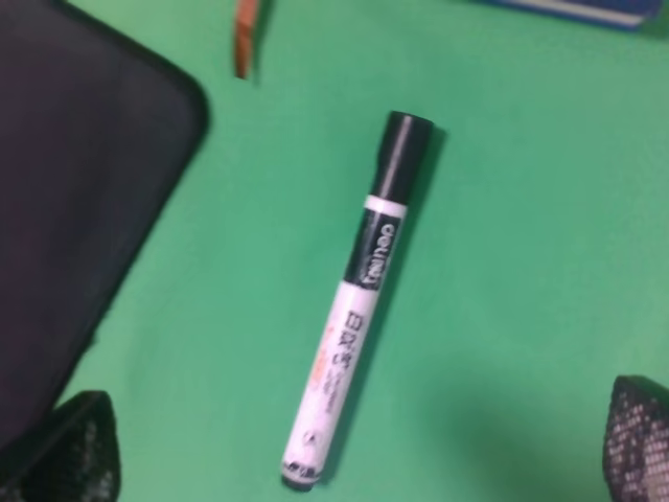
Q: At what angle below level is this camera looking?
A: approximately 83°
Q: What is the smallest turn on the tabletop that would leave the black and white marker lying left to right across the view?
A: approximately 73°
